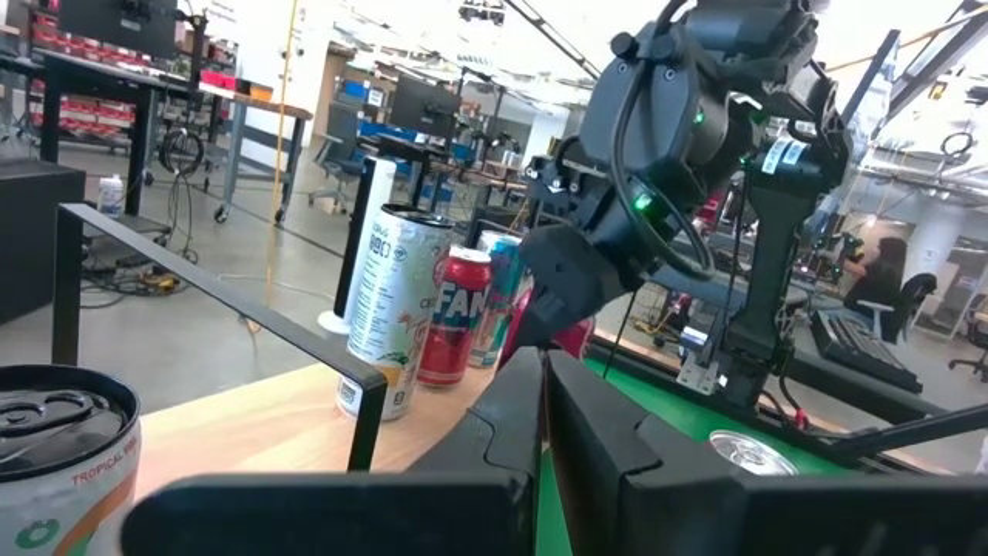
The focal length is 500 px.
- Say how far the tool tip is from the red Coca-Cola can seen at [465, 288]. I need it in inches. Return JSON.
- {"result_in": 12.5}
